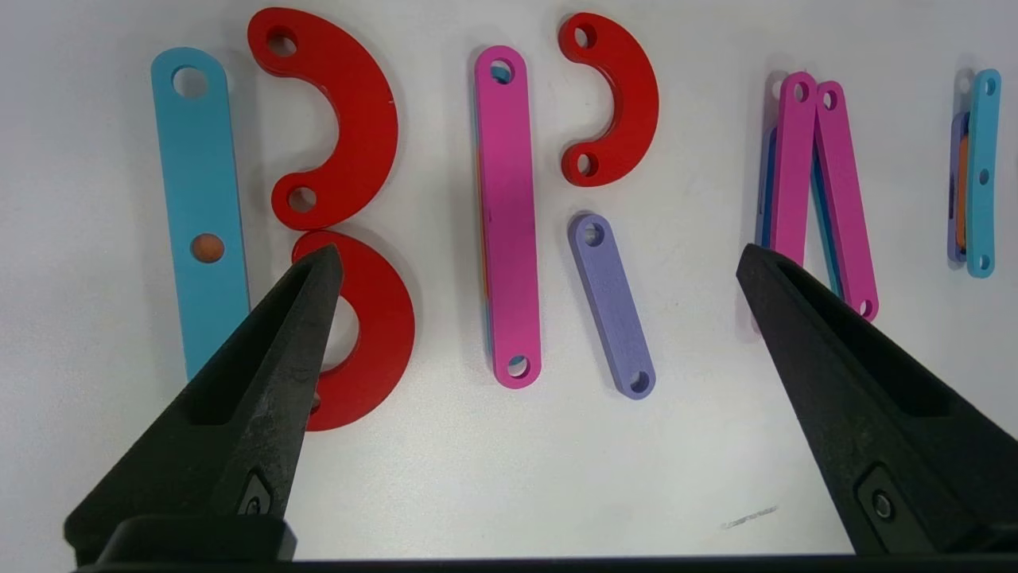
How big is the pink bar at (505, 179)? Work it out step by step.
True size ≈ 13.2 cm
Endpoints: (498, 46), (518, 387)
Apparent size = √((518 − 498)² + (387 − 46)²) = 342 px
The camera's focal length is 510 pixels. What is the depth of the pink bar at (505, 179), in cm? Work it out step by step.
Depth = focal length × true size / apparent size = 510 × 13.2 / 342 = 19.7 cm
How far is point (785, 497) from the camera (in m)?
0.282
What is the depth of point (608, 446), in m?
0.237
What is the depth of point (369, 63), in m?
0.175
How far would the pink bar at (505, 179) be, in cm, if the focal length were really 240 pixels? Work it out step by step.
Depth = focal length × true size / apparent size = 240 × 13.2 / 342 = 9.3 cm
